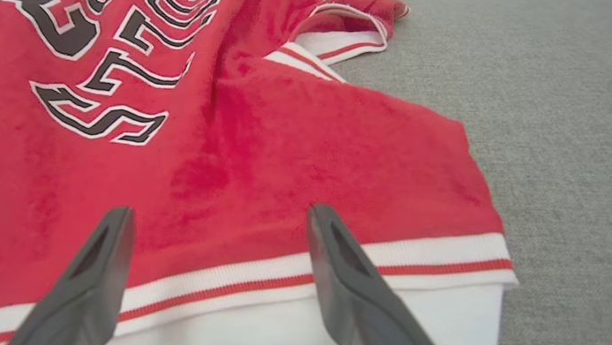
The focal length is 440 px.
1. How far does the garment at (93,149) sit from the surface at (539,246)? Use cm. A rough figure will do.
roughly 18 cm
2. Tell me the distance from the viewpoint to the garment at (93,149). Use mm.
I'd say 181 mm.
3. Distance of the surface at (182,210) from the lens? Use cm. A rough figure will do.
The camera is 16 cm from the surface at (182,210).
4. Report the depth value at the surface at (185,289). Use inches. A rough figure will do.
5 in from the camera.
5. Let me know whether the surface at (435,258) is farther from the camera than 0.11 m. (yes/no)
Yes
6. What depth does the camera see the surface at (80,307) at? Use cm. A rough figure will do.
Depth: 7 cm.
